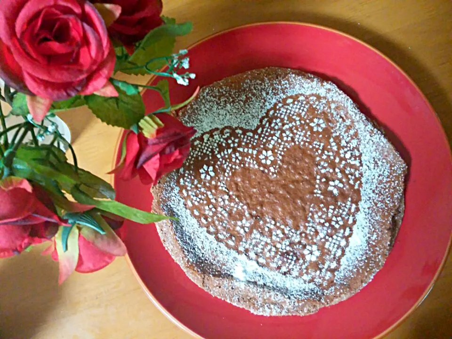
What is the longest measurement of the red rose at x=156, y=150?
Approx. 5.0 centimetres
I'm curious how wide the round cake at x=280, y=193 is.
Approx. 19.2 centimetres
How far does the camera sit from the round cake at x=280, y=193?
Approx. 42.9 centimetres
